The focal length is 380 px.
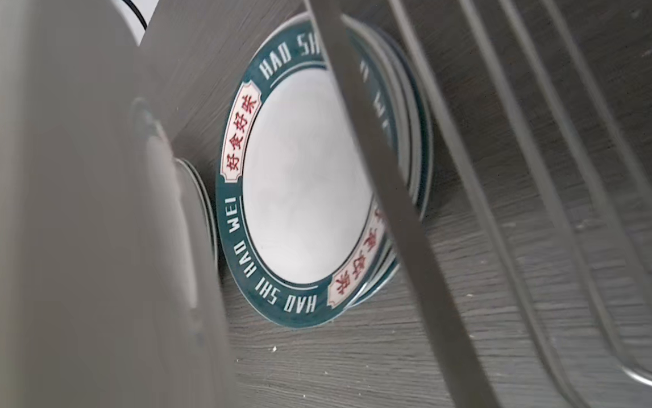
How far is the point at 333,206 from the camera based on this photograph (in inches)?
9.54

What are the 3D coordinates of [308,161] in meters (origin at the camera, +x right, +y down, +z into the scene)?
(-0.014, -0.025, 0.259)

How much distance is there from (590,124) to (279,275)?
17.8cm

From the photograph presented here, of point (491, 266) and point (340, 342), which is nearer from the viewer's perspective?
point (491, 266)

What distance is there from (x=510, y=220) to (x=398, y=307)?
0.255 ft

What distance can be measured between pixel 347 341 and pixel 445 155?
0.132 m

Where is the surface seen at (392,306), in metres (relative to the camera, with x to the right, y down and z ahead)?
(0.038, 0.061, 0.252)

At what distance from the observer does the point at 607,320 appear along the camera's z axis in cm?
18.2

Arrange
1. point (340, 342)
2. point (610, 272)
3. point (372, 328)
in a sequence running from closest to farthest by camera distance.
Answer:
point (610, 272) < point (372, 328) < point (340, 342)

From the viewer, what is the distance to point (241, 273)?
301 mm

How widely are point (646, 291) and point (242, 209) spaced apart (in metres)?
0.232

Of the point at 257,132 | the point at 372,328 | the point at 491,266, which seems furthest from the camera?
the point at 257,132

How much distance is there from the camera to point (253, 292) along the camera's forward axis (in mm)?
289

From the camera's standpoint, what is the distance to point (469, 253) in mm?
219

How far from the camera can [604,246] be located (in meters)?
0.184

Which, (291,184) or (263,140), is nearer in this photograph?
(291,184)

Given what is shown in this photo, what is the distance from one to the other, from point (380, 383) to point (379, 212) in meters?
0.112

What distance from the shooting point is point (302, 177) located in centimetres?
26.4

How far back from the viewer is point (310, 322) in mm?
239

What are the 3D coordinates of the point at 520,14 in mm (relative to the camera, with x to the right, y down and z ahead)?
(79, -75, 206)

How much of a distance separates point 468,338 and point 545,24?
13.7 cm

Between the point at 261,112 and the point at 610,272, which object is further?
the point at 261,112

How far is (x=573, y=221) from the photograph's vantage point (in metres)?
0.191
